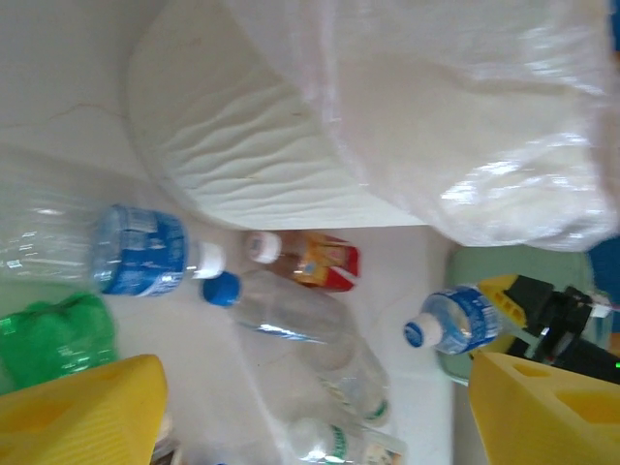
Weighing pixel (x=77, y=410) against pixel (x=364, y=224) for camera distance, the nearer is pixel (x=77, y=410).
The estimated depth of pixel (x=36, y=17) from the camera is 10.6 inches.
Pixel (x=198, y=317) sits 13.5 inches from the camera.
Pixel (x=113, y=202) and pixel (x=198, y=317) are 4.8 inches apart.
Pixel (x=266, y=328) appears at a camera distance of 13.4 inches.
